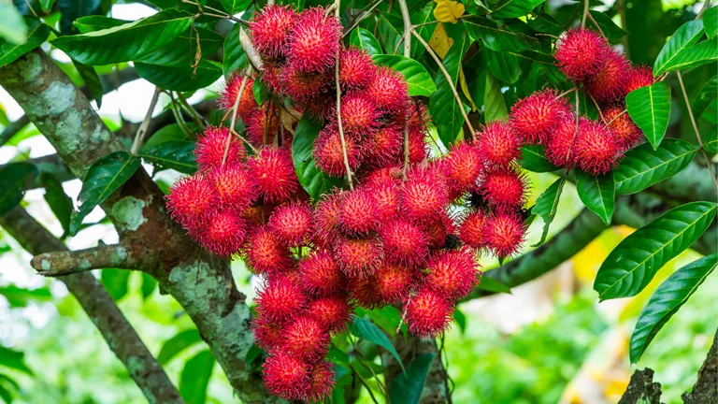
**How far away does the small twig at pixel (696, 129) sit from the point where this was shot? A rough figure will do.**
1084 mm.

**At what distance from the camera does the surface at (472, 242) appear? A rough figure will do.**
1013 mm.

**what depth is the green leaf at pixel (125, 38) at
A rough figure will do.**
1084 mm.

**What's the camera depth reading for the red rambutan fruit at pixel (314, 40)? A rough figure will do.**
967 mm.

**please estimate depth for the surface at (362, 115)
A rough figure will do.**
976 mm.

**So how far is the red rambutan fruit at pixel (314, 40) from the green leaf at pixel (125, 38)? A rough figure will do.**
209 mm.

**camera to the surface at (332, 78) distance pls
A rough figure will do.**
995 mm.

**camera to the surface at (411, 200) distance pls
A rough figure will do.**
961 mm.

